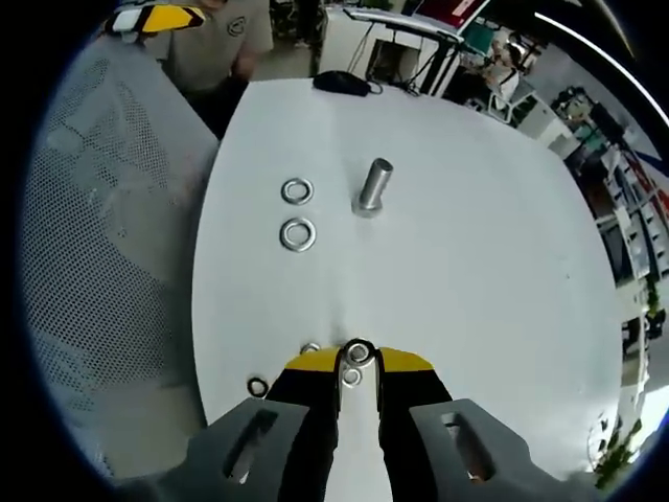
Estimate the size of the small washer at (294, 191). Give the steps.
Actual size ≈ 3.5 cm
Opposite edges: (281, 191), (313, 191)
Apparent size = 313 - 281 = 32 px
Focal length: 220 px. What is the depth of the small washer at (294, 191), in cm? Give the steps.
Distance = focal length × actual size / apparent size = 220 × 3.5 / 32 = 24.1 cm
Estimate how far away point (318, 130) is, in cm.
28.5
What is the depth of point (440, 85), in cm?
155.5
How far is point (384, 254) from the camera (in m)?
0.222
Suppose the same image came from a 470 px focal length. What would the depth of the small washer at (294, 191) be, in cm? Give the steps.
Distance = focal length × actual size / apparent size = 470 × 3.5 / 32 = 51.4 cm
